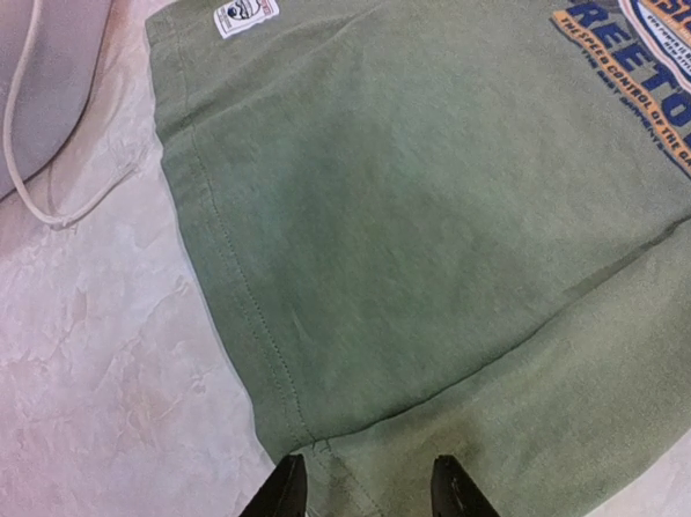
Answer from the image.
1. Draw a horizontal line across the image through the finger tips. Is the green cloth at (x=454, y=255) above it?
Yes.
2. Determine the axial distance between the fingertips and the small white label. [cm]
The gripper's remaining advance to be level with the small white label is 21.1cm.
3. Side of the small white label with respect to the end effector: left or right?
To reach the small white label, the hand has to go left.
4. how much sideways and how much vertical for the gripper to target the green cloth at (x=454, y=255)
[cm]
The horizontal and vertical correction to target the green cloth is 3.6cm to the right and 2.4cm up.
